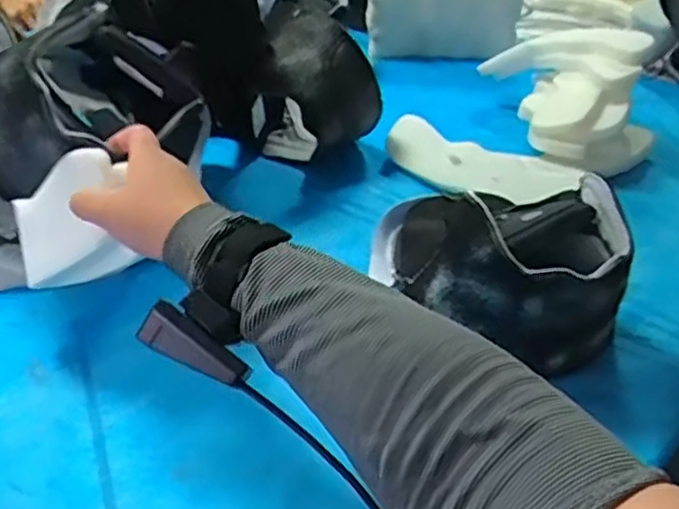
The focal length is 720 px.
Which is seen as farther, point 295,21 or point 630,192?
point 630,192

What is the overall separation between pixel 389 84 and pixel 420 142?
0.324 meters

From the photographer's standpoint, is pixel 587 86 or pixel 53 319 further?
pixel 587 86

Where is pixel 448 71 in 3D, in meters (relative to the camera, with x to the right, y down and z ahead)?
(0.174, -0.291, 1.138)

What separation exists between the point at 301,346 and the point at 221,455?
167mm

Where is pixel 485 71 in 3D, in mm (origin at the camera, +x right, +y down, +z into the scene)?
(225, -283, 1106)

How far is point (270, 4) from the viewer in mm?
968

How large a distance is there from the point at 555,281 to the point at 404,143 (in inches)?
15.54

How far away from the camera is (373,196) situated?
875mm

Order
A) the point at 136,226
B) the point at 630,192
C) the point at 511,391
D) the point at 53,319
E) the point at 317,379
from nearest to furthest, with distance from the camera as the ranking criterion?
1. the point at 511,391
2. the point at 317,379
3. the point at 136,226
4. the point at 53,319
5. the point at 630,192

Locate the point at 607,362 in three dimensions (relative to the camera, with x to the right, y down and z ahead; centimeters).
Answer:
(24.4, 9.8, 65.6)

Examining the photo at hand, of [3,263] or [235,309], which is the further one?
[3,263]

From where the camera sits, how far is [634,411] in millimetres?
604

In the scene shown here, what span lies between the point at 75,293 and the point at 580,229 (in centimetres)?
46.0

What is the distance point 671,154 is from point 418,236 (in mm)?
453

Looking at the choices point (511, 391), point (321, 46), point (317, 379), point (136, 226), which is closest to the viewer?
point (511, 391)

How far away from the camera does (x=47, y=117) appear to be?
0.536m

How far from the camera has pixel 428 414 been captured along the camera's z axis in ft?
1.146

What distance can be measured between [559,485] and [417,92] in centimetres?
94.7

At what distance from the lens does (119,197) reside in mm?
484

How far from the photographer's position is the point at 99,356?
59.7 cm

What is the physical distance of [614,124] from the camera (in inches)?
35.36

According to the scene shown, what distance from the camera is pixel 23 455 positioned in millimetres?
508
